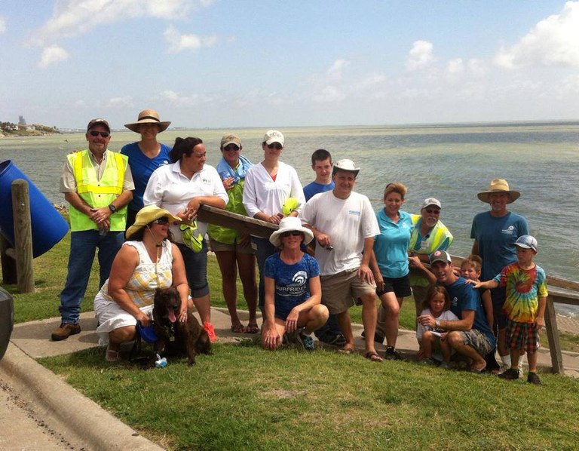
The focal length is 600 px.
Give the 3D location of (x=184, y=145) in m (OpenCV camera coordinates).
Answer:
(-1.01, -0.76, 5.79)

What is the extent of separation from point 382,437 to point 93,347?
10.0 feet

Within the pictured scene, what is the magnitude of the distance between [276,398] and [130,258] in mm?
1817

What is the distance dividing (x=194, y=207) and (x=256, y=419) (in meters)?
2.39

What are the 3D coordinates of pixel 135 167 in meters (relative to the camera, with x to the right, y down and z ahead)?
(-1.59, -0.60, 6.23)

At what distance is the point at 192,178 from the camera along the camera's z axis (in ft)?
19.4

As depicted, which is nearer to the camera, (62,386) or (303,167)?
(62,386)

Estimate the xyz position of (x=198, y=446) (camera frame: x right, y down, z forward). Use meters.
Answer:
(-0.56, 1.36, 3.72)

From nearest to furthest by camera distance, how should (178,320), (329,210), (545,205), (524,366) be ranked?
(178,320) → (329,210) → (524,366) → (545,205)

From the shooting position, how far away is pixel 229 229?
6.37m

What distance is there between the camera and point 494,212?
269 inches

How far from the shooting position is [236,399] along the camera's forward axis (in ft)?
13.9

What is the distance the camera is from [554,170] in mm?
44656

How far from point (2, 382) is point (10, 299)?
1.65m

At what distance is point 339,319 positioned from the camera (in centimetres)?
625

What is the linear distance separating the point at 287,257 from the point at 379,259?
1.22 metres

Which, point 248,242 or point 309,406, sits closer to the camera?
point 309,406

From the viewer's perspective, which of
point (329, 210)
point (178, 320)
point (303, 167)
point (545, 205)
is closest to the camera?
point (178, 320)

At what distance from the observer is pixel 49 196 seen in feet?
99.8

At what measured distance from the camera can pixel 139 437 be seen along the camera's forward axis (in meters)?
3.83

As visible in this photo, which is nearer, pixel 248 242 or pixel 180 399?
pixel 180 399

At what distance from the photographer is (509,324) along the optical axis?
6406 millimetres

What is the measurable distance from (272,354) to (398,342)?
2.66 m
